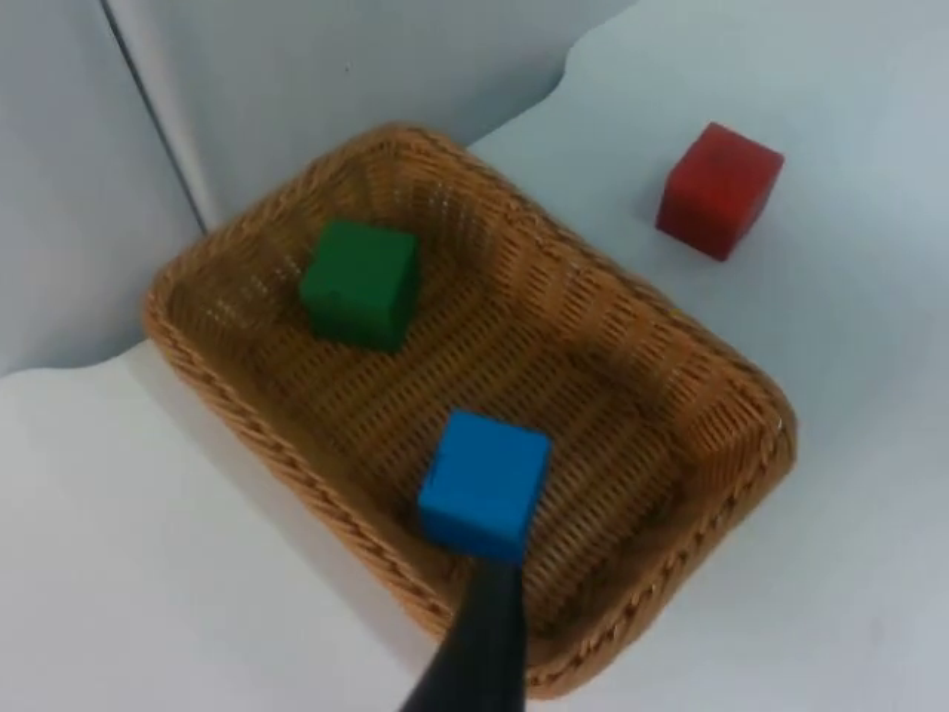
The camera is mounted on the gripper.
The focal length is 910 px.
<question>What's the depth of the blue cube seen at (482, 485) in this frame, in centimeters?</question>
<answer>It's 41.0 centimeters away.</answer>
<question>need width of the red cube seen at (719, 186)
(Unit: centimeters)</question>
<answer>About 5.5 centimeters.</answer>
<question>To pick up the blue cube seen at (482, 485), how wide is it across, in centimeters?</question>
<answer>Approximately 5.0 centimeters.</answer>
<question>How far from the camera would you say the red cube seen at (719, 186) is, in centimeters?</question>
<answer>The camera is 51.5 centimeters from the red cube seen at (719, 186).</answer>
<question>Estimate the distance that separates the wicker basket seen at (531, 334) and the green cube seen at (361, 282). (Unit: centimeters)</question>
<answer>That's roughly 10.3 centimeters.</answer>
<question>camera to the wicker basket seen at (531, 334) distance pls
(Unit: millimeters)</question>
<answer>I'd estimate 511 millimeters.</answer>
